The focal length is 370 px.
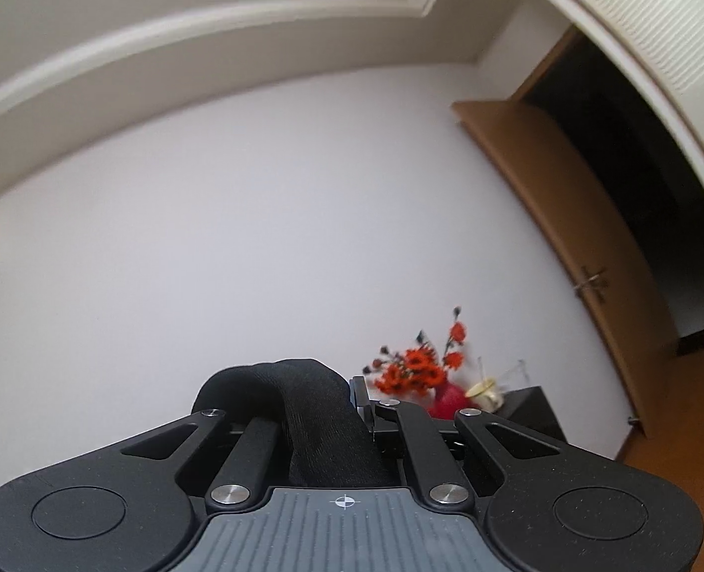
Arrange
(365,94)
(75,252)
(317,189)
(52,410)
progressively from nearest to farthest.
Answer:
(52,410) < (75,252) < (317,189) < (365,94)

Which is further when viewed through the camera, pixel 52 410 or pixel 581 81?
pixel 581 81

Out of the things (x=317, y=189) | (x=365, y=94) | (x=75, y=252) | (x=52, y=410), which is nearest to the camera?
(x=52, y=410)

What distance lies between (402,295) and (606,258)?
1312 millimetres

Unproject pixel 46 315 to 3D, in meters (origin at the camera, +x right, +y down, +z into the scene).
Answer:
(-1.014, 0.090, 0.927)

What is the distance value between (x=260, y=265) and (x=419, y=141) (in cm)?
101.3

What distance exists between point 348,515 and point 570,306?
1878 mm

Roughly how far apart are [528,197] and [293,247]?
46.33 inches

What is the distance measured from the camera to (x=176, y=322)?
1.067m

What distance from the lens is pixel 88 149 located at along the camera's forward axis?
3.939 feet

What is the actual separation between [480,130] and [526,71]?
0.810 meters

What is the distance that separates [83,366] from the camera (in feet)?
3.009

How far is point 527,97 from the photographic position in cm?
203.5

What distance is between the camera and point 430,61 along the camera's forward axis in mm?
2033

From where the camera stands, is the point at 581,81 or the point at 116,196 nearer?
the point at 116,196

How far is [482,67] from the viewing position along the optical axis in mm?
2207

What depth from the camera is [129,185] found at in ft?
3.917

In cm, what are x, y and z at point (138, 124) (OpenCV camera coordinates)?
(-91.7, -71.2, 131.2)

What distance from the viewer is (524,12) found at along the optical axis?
1699mm

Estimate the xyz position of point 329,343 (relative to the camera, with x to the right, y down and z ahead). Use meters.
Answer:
(-0.073, 0.184, 1.186)

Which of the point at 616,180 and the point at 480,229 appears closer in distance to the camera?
the point at 480,229

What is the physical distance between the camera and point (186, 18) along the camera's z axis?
45.27 inches

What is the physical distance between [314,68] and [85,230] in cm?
133.9
